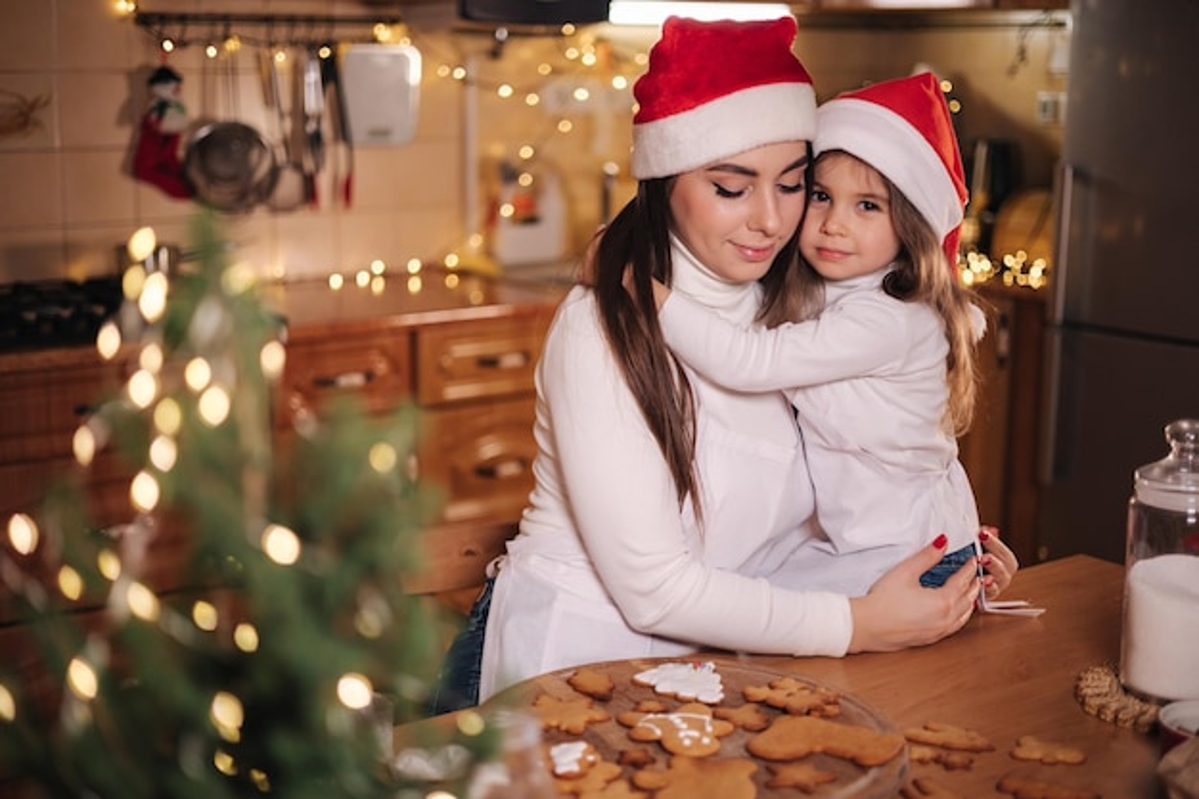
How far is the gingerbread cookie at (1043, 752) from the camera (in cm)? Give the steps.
Opposite edges: (1013, 747), (1085, 757)
True size ≈ 6.3 cm
Size in the image = √((1085 - 1013)² + (757 - 747)²) = 73 px
Focal length ≈ 1450 px
Depth = focal length × true size / size in the image = 1450 × 6.3 / 73 = 125.1 cm
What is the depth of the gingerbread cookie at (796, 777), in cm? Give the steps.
Opposite edges: (770, 769), (835, 779)
True size ≈ 5.2 cm
Size in the image = √((835 - 770)² + (779 - 769)²) = 66 px
Depth = focal length × true size / size in the image = 1450 × 5.2 / 66 = 114.2 cm
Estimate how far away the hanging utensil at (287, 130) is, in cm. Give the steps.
Opposite edges: (279, 48), (288, 212)
True size ≈ 40.0 cm
Size in the image = √((288 - 279)² + (212 - 48)²) = 164 px
Depth = focal length × true size / size in the image = 1450 × 40.0 / 164 = 353.7 cm
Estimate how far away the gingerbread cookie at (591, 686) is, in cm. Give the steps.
Opposite edges: (568, 676), (613, 691)
True size ≈ 4.4 cm
Size in the image = √((613 - 568)² + (691 - 676)²) = 47 px
Depth = focal length × true size / size in the image = 1450 × 4.4 / 47 = 135.7 cm
